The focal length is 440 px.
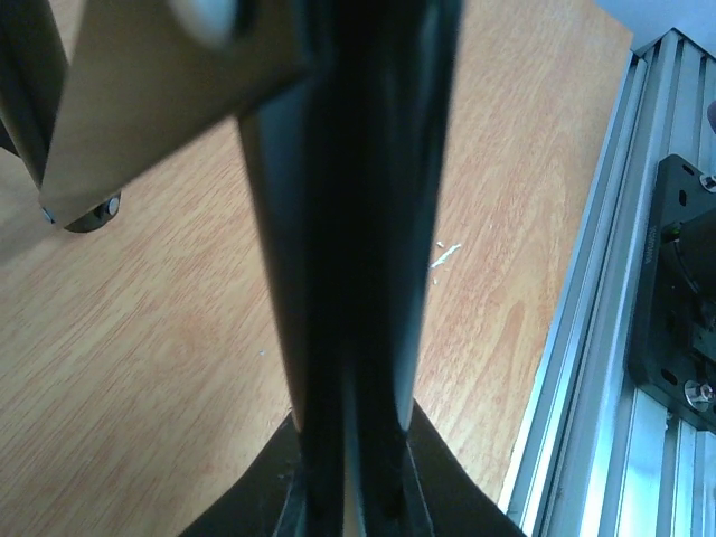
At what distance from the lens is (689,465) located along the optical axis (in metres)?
0.22

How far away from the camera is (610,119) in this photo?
339mm

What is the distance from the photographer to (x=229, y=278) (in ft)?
0.59

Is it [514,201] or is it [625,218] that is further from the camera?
[625,218]

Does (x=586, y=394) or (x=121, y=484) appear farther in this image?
(x=586, y=394)

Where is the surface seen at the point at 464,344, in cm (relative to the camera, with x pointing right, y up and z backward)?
(5.2, -3.7, -20.5)

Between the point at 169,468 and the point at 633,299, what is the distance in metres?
0.26

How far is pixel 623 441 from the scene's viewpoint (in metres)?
0.21

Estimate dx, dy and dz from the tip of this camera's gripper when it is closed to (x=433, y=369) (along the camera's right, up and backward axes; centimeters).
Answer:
(3.4, -1.3, -9.9)

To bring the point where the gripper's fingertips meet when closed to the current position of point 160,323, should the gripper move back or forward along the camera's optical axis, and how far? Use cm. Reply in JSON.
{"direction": "forward", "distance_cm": 6.7}

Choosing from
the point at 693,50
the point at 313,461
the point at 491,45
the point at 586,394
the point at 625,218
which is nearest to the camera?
the point at 313,461

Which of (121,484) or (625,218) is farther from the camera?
(625,218)

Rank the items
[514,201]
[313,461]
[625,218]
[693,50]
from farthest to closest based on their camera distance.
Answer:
[693,50] → [625,218] → [514,201] → [313,461]

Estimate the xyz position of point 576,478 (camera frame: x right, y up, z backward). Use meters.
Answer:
(0.102, -0.098, -0.199)

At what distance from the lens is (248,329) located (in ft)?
0.57

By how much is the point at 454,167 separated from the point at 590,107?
0.16 metres

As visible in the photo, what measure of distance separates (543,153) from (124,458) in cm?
28.1

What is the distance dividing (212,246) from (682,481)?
0.25 m

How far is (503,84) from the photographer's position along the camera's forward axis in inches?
11.92

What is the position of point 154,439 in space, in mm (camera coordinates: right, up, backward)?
(-67, -59, -147)

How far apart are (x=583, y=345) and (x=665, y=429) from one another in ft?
0.18

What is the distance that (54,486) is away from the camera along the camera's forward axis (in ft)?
0.44

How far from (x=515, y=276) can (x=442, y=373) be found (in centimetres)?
7.3

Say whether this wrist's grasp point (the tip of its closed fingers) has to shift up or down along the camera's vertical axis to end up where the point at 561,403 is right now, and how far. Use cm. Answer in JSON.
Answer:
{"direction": "down", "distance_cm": 3.5}

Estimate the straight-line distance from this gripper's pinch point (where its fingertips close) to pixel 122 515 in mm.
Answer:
95

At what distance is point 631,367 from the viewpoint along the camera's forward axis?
9.13 inches

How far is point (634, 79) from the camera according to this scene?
1.306 feet
